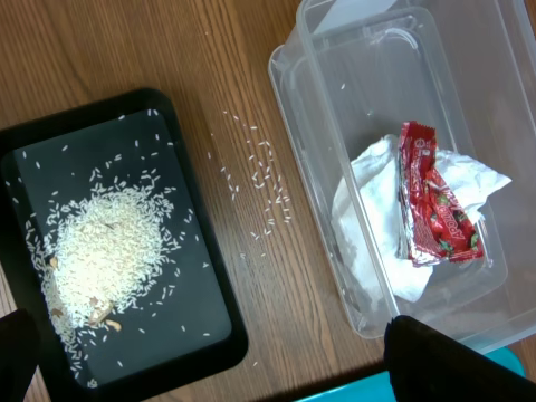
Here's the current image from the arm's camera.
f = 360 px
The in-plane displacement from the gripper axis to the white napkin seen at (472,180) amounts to 24.6 cm right and 5.9 cm down.
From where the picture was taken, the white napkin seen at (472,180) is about 34.3 cm away.
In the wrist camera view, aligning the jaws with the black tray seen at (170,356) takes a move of 4.5 cm left and 23.2 cm down.
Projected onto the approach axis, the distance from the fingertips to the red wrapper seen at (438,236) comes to 21.4 cm.
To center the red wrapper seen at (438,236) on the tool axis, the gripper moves 20.6 cm right and 10.1 cm down.
